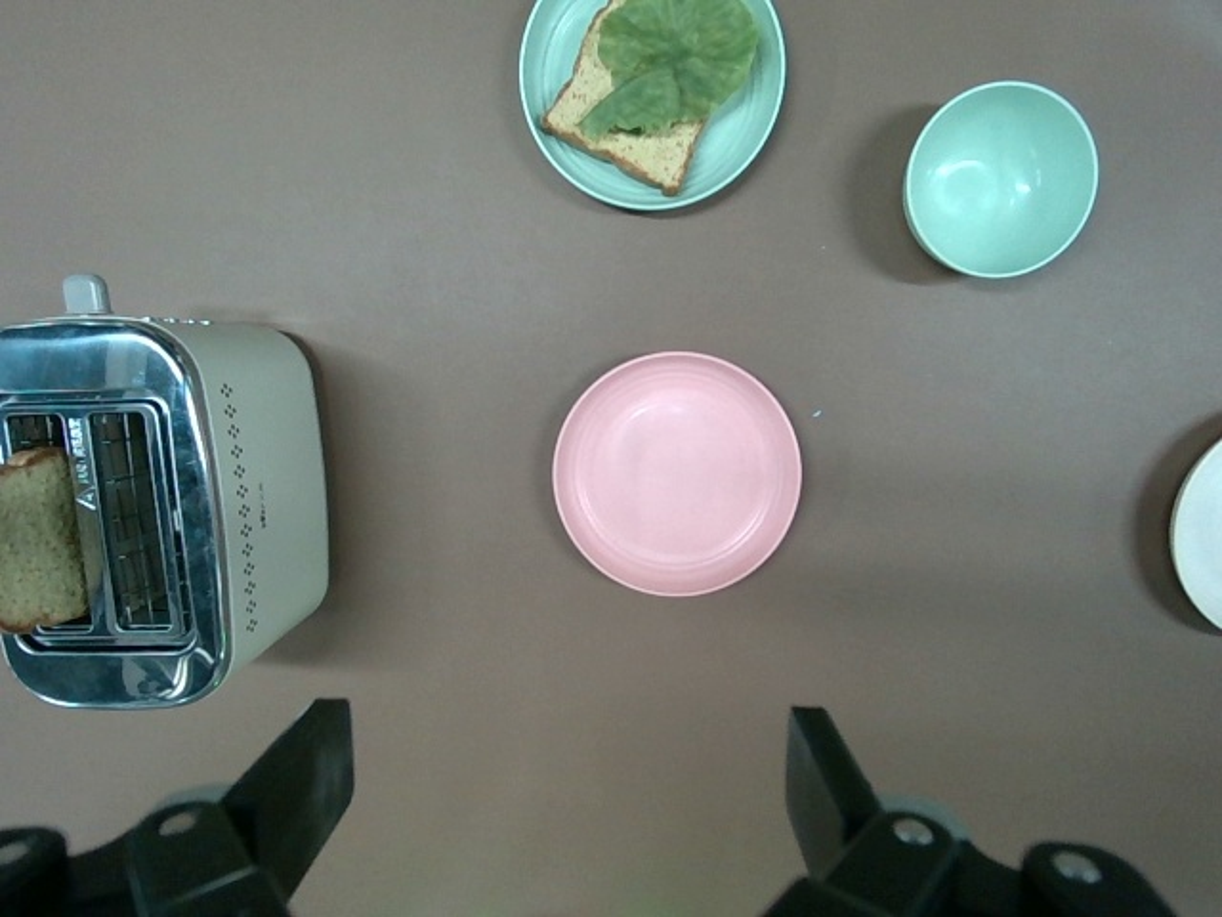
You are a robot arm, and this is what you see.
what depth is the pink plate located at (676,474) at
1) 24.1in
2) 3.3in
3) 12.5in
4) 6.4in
1
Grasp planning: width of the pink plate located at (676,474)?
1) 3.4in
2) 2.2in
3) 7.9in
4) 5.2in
3
